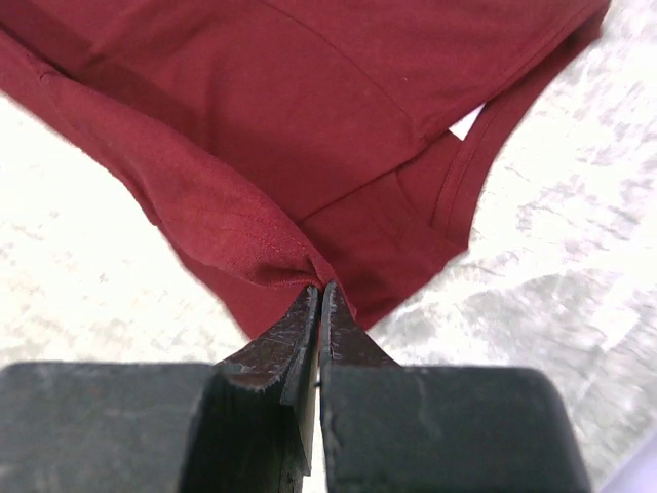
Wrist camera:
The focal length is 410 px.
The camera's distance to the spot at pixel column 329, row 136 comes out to 11 inches.
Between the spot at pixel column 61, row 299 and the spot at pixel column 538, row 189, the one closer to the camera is the spot at pixel column 538, row 189.
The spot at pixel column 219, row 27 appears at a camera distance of 11 inches.
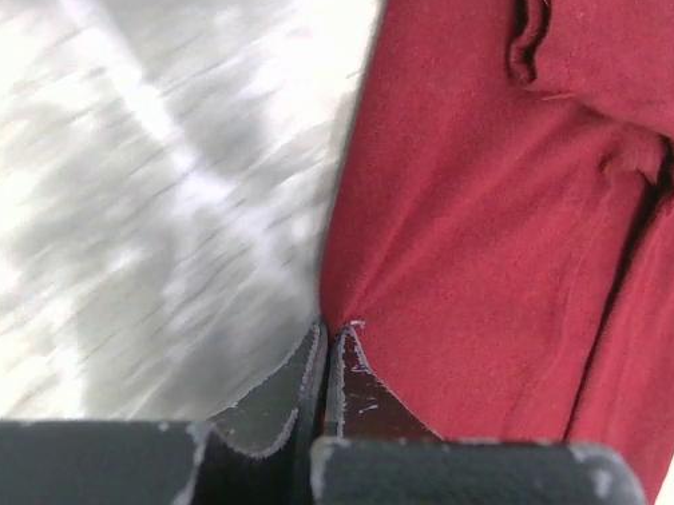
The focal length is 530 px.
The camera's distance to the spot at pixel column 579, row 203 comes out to 7 inches.
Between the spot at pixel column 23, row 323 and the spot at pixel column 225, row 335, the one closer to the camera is the spot at pixel column 23, row 323.
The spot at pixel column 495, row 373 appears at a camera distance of 8 inches.
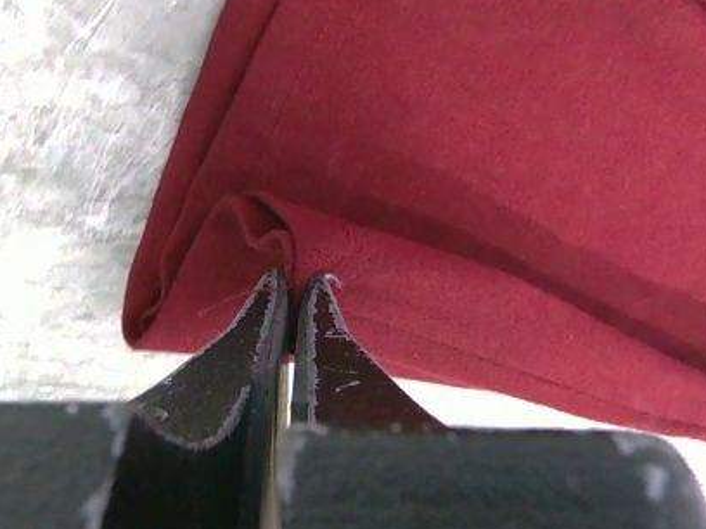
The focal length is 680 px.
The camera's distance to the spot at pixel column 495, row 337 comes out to 9 inches.
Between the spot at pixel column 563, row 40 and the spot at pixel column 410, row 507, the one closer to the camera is the spot at pixel column 410, row 507.
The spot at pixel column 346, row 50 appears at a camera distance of 6 inches.
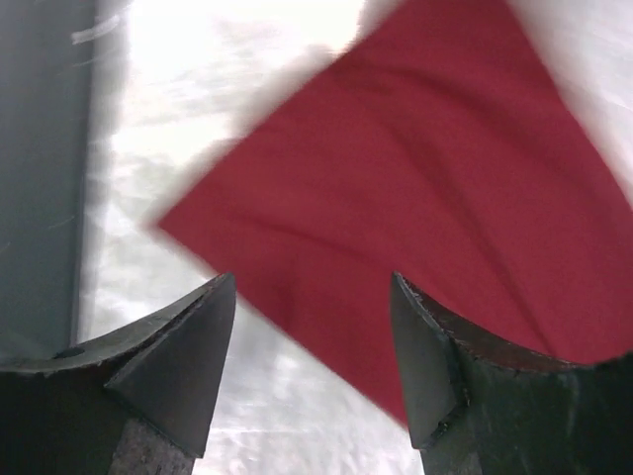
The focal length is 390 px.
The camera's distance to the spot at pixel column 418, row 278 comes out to 11 inches.
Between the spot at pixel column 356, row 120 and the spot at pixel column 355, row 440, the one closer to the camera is the spot at pixel column 356, row 120.
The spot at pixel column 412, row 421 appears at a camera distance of 4 inches.
